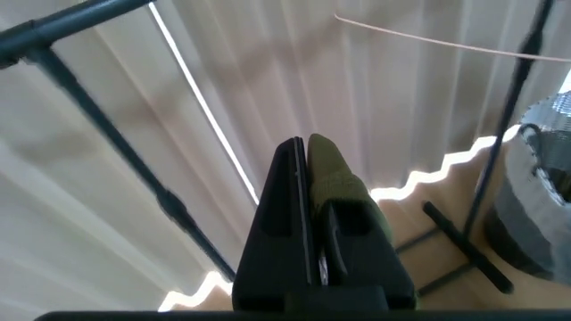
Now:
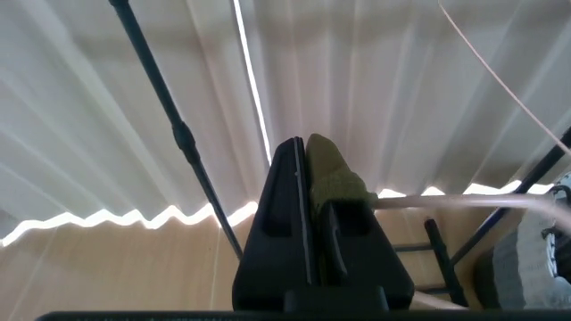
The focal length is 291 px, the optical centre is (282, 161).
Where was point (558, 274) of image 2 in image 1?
[564, 201]
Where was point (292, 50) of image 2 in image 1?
[245, 88]
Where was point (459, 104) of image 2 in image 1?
[409, 87]
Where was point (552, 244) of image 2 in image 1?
[545, 177]
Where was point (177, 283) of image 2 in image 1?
out of view
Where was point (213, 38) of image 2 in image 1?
[166, 101]
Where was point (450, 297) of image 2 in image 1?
[479, 269]
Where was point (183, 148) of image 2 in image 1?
[175, 215]
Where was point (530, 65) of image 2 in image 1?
[452, 35]
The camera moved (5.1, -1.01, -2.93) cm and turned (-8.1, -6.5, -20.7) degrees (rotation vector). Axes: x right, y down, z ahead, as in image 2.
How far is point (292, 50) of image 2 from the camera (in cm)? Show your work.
In image 1: (245, 88)
Lens distortion: small
Without the rotation = (245, 88) rotated by (8.1, 6.5, 20.7) degrees = (314, 41)
Disparity in x = 314 - 292 = 22 px
Pixels from centre = 314 - 282 = 32 px
Depth = (focal length * move right - pixels from centre * move ahead) / disparity = (291 * 5.1 - 32 * (-2.93)) / 22 = (1484.1 - (-93.76)) / 22 = 1577.86 / 22 = 71.7 cm
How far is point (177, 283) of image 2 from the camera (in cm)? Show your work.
In image 1: out of view, so can't triangulate
Depth ~ 123.1 cm
